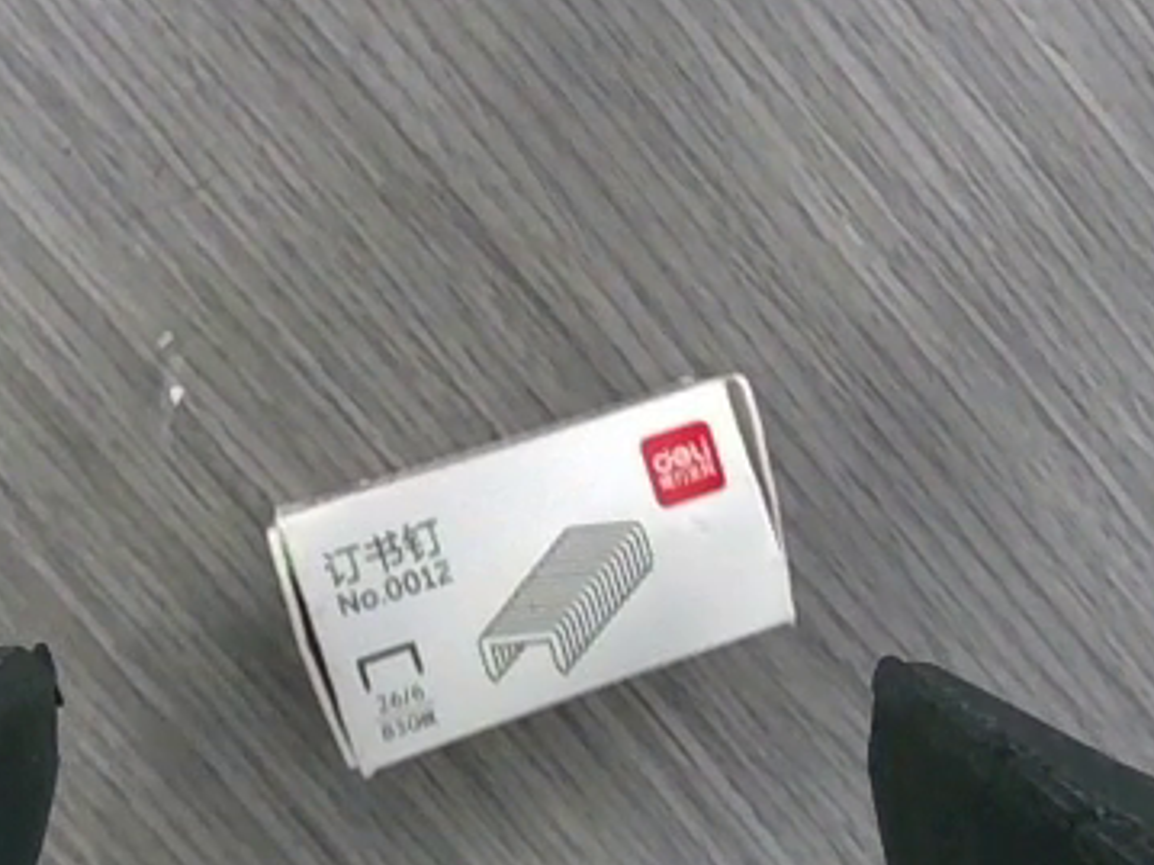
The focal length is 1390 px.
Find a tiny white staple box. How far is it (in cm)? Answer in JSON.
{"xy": [564, 557], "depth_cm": 15.7}
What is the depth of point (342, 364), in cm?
16.9
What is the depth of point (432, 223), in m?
0.169
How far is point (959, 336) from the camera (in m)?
0.179
